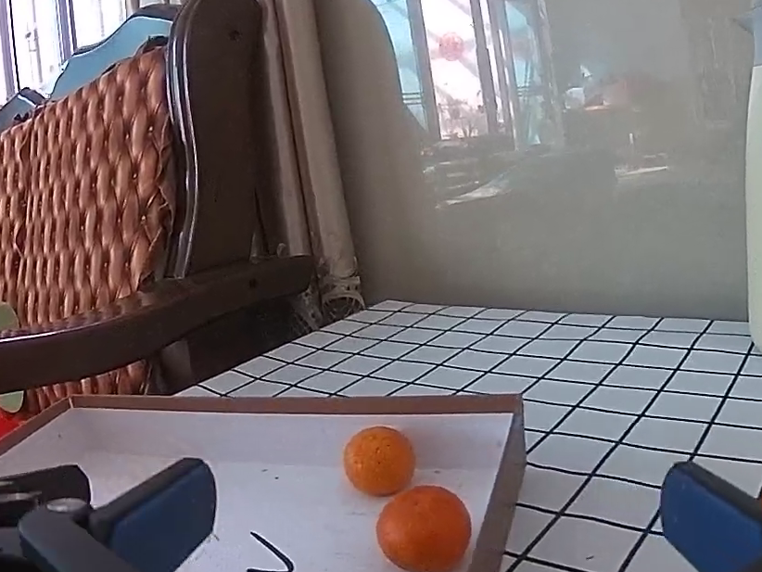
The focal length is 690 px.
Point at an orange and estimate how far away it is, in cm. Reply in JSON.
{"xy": [376, 453], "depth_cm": 36.0}
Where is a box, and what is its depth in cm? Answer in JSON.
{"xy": [289, 566], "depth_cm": 31.4}
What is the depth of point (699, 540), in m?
0.108
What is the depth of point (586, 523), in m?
0.323
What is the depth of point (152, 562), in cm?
9.8
